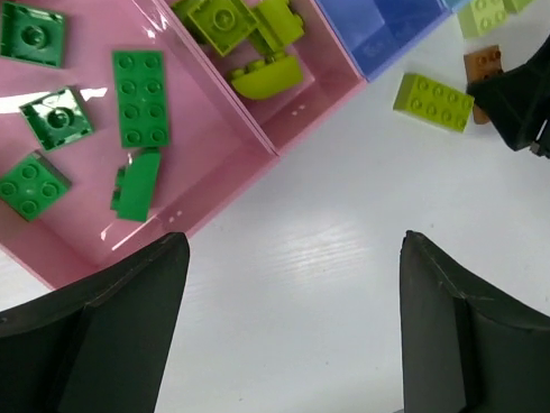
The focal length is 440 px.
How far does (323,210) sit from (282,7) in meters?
0.166

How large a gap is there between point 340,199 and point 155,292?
0.268m

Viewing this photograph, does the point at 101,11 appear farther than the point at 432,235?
No

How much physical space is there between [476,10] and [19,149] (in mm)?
355

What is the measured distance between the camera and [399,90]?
363 millimetres

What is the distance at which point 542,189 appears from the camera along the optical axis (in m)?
0.439

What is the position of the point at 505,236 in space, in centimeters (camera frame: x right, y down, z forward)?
(23.6, 3.0, 44.0)

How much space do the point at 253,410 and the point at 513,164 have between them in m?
0.340

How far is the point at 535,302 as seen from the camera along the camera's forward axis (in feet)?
1.569

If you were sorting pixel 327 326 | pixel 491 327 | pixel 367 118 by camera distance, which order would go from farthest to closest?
pixel 327 326, pixel 367 118, pixel 491 327

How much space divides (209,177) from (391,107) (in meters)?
0.164

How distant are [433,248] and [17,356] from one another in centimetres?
10.3

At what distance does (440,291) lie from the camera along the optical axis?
96 mm

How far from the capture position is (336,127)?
0.356 m

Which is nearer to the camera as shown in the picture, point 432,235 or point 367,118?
point 367,118

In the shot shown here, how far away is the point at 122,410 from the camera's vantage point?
0.103m

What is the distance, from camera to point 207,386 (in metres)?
0.381

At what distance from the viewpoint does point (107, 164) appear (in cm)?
30.8

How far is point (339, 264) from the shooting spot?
38.9 centimetres

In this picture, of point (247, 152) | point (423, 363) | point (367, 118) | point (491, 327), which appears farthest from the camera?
point (367, 118)

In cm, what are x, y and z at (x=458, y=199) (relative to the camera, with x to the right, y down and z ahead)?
(17.4, -0.7, 41.1)

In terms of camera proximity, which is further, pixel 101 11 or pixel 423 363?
pixel 101 11

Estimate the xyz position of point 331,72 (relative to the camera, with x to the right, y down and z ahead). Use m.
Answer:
(0.040, -0.093, 0.302)
